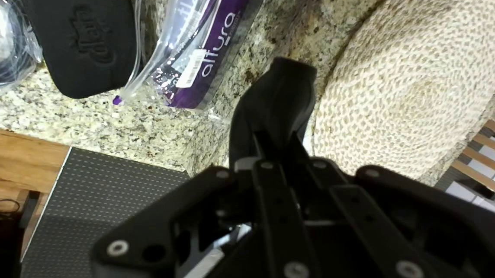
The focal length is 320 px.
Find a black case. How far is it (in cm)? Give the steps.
Position in the image: (76, 0)
Opposite edges: (37, 37), (133, 10)
Span in the image = sqrt((133 - 37)^2 + (37 - 10)^2) = 100 px
Real span: about 9.5 cm
Distance from the camera = focal length * real span / span in the image = 320 * 9.5 / 100 = 30.4 cm
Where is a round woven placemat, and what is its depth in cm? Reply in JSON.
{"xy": [409, 92], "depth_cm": 46.3}
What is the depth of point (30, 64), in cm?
32.6
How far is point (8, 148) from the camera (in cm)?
126.0
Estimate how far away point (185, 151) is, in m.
0.503
